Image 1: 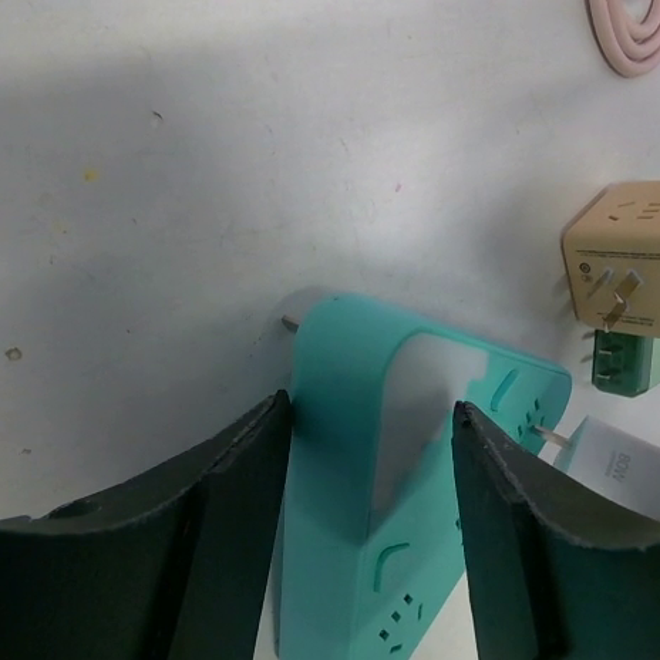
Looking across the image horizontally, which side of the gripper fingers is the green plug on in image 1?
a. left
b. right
b
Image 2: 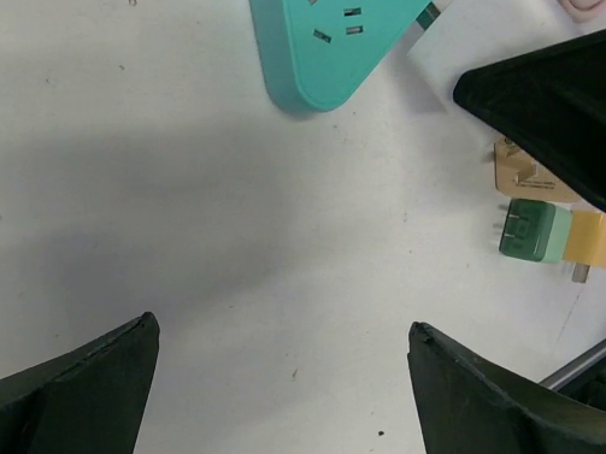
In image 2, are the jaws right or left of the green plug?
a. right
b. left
b
